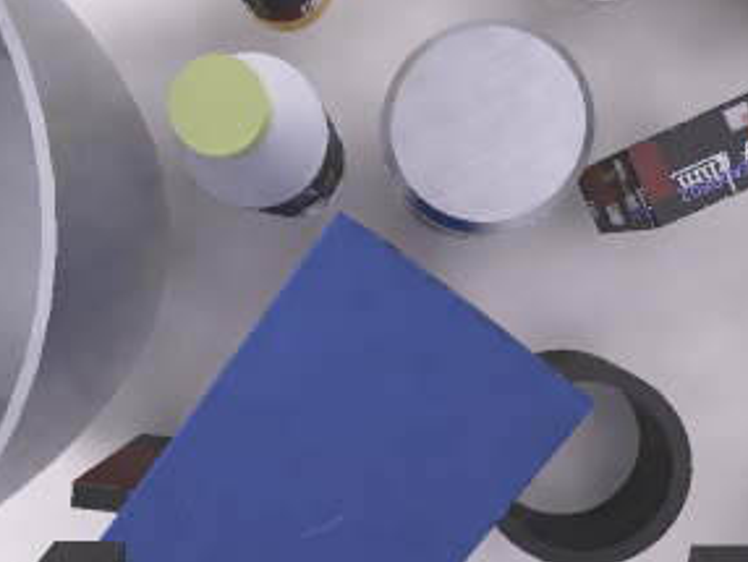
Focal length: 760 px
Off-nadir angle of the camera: 3 degrees
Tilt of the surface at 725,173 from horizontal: 0 degrees
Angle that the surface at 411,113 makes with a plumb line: 90 degrees
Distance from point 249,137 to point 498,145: 3.5 inches
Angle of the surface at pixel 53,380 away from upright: 0 degrees
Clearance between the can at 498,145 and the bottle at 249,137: 0.8 inches
